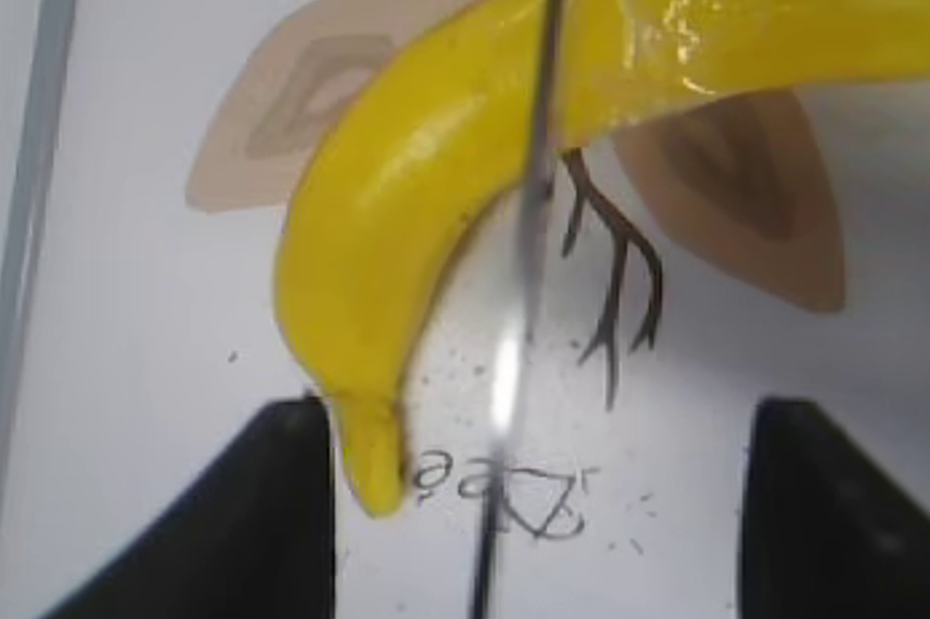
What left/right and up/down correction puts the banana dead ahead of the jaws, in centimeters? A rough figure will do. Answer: Slide 3cm right and 1cm up.
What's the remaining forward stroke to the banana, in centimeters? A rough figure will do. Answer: Around 13cm to go.
